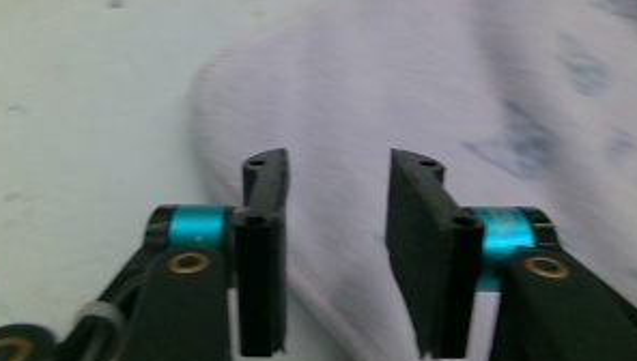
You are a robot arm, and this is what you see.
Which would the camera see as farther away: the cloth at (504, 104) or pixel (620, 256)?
the cloth at (504, 104)
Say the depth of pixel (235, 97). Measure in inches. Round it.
roughly 7 inches
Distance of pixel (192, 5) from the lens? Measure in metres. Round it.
roughly 0.19 metres
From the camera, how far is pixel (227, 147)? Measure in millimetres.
roughly 156 millimetres
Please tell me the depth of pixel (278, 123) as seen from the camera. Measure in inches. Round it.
roughly 6 inches
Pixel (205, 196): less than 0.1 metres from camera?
no
